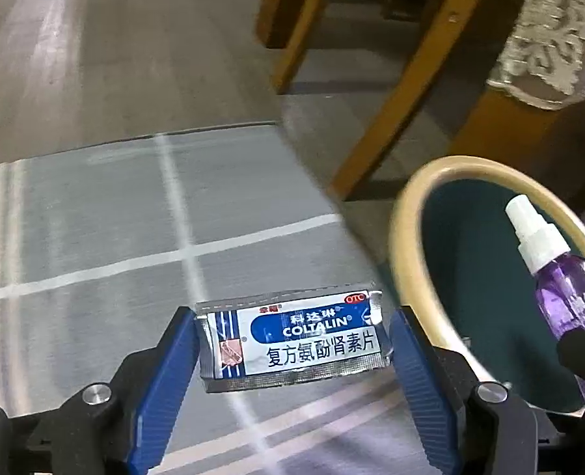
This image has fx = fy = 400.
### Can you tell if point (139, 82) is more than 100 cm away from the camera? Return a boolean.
False

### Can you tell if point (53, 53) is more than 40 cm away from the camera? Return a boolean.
True

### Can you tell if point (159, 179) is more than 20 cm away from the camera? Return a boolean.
True

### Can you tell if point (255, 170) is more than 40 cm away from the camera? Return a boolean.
False

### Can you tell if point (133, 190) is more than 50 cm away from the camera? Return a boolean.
False

